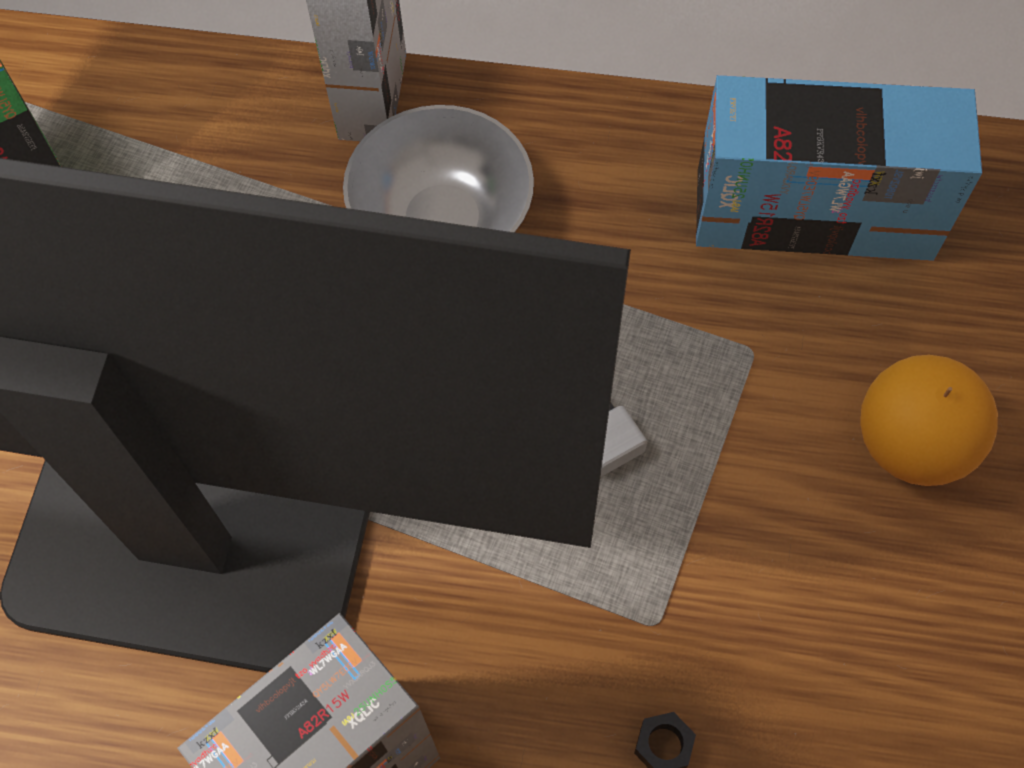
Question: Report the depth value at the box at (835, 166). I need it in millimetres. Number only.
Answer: 835

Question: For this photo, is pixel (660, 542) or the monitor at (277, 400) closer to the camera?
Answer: monitor at (277, 400)

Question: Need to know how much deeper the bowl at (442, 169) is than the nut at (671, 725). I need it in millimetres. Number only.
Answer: 176

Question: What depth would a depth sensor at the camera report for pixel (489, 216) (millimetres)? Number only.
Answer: 944

